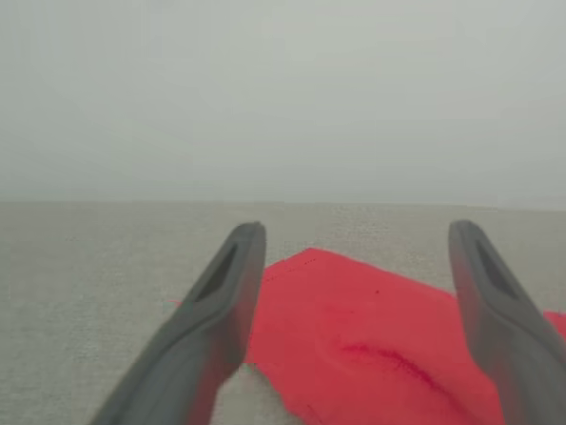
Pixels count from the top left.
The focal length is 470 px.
Depth reading at the garment near (377, 341)? Reply in plain English.
Answer:
Its depth is about 244 mm.
Depth reading at the point at (247, 146)? Reply in plain English.
Answer:
Its depth is about 631 mm.
Depth reading at the point at (12, 97)? Reply in plain English.
Answer:
Its depth is about 618 mm.
Depth reading at the point at (45, 245)? Reply in plain English.
Answer:
Its depth is about 406 mm.
Depth reading at the point at (287, 253)? Reply in plain English.
Answer:
Its depth is about 377 mm.
